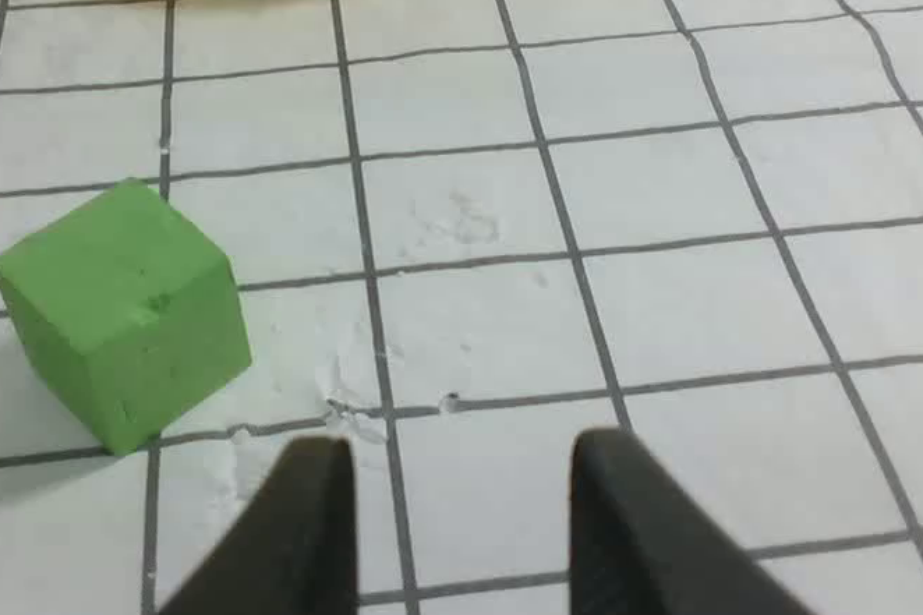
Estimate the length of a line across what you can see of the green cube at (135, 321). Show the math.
Physical size ≈ 4.4 cm
Edge pixels: (65, 216), (191, 405)
Apparent size = √((191 − 65)² + (405 − 216)²) = 227 px
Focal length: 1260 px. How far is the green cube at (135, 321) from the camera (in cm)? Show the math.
Distance from the camera = focal length × physical size / apparent size = 1260 × 4.4 / 227 = 24.4 cm
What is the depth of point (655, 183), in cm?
29.9
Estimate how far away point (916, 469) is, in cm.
24.2
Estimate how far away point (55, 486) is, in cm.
24.3
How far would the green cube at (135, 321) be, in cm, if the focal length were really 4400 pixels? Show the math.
Distance from the camera = focal length × physical size / apparent size = 4400 × 4.4 / 227 = 85.3 cm
